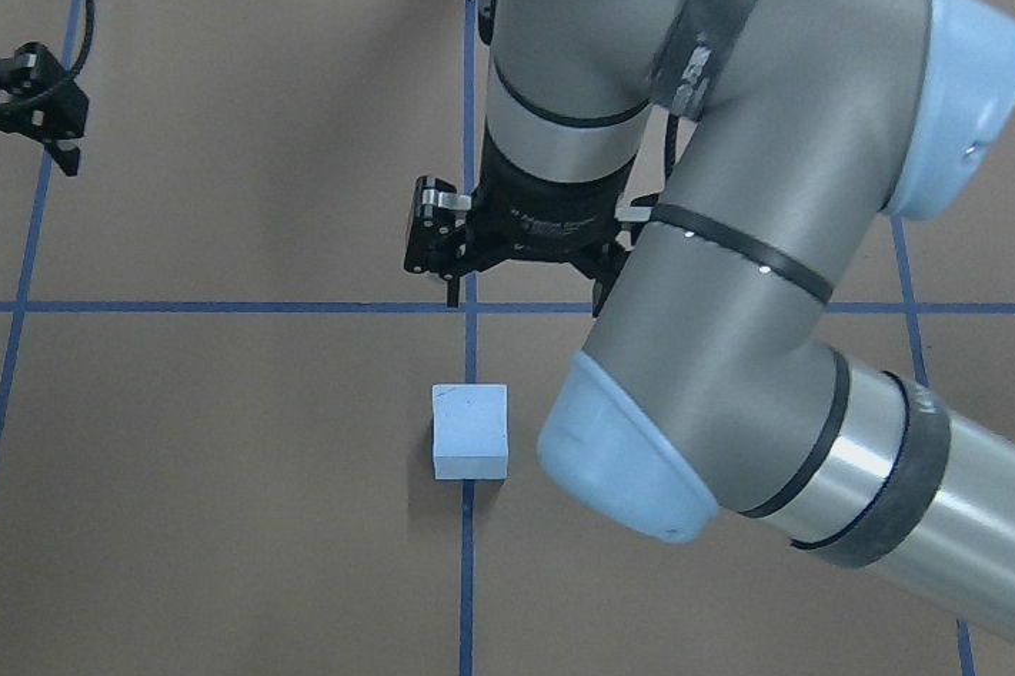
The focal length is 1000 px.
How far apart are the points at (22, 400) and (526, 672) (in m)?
0.49
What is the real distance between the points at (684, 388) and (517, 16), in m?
0.16
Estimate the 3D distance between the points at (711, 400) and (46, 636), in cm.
63.7
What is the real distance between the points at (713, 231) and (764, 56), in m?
0.06
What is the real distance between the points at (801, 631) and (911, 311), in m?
0.32
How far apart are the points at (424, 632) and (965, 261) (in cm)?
60.0
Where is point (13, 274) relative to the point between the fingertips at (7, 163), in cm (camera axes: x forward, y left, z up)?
21.9, 10.1, -4.2
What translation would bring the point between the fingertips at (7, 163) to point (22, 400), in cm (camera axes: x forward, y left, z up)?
17.9, 7.4, -15.7
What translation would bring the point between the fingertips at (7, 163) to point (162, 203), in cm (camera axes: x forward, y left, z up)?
25.3, -2.2, 2.9
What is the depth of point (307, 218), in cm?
93.2
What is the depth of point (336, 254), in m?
0.92
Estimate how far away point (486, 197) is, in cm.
50.7
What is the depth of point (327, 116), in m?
0.97
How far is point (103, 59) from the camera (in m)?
0.98
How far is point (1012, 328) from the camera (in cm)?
89.6
